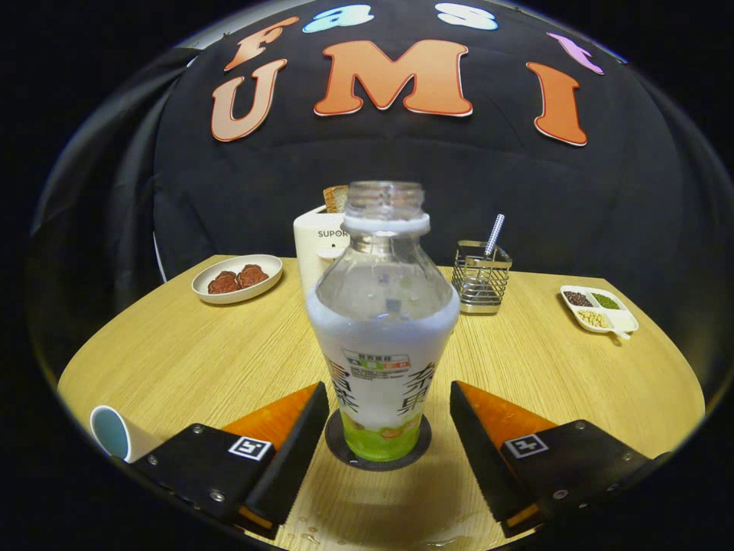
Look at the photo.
farther from viewpoint the shallow white oval dish at (237, 278) vs the round dark coaster at (336, 440) - the shallow white oval dish
depth reading for the white divided tray at (598, 309) - 28.9 cm
range to the point at (550, 161) - 37.9 cm
the white appliance at (319, 245) camera range - 28.9 cm
nearest pick (the point at (208, 234), the point at (298, 439)) - the point at (298, 439)
shallower of the point at (557, 327) and the point at (267, 267) - the point at (557, 327)
the point at (532, 122) or the point at (551, 330) farther away - the point at (532, 122)
